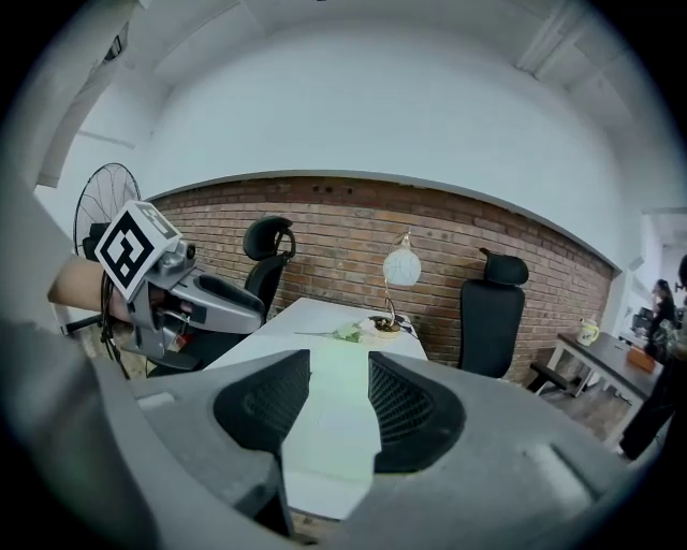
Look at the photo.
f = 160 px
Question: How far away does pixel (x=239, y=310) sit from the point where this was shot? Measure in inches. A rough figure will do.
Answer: About 6in.

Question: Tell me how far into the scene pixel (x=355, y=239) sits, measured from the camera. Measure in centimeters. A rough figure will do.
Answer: About 85cm.

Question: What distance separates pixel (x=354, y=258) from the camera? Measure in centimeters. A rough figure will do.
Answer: About 87cm.

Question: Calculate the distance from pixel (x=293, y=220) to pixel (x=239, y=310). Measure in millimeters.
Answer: About 833mm.

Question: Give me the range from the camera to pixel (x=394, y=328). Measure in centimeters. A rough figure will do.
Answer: About 62cm.

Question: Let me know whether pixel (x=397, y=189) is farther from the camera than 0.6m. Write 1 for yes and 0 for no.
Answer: 1

